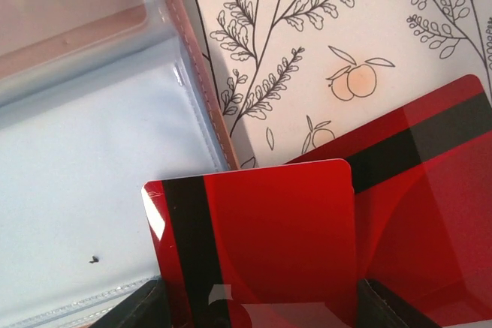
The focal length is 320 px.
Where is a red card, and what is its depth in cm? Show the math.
Pixel: (449, 223)
Endpoints: (383, 116), (482, 319)
Size in the image = √((482 − 383)² + (319 − 116)²) = 226 px
Real size ≈ 6.9 cm
Distance = focal length × real size ÷ size in the image = 320 × 6.9 ÷ 226 = 9.8 cm
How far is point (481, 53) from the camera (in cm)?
9.2
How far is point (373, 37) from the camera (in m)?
0.093
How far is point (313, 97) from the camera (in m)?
0.096
